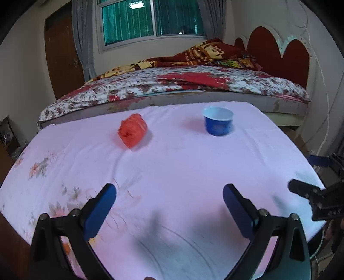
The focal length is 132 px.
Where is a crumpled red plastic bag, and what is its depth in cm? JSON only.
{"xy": [132, 130], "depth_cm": 28.3}
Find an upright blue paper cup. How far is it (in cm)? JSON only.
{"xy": [218, 121], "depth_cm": 28.7}
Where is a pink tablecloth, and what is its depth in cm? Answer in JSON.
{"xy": [172, 168], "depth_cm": 25.4}
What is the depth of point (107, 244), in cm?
14.2
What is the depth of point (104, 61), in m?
1.515
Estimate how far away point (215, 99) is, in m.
0.531
